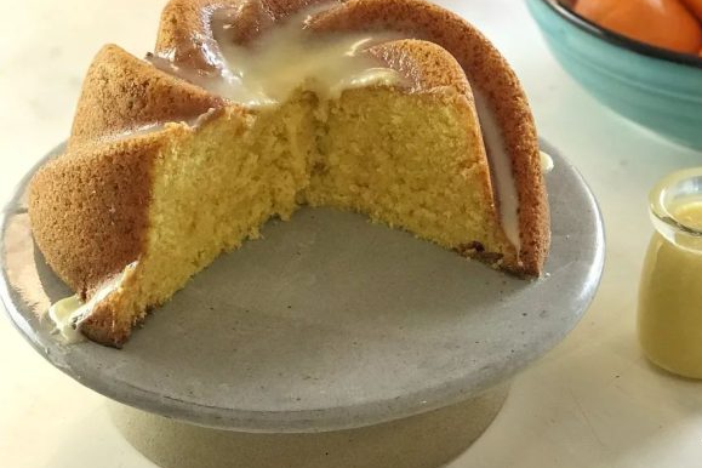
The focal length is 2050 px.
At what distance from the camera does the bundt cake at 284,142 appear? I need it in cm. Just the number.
85

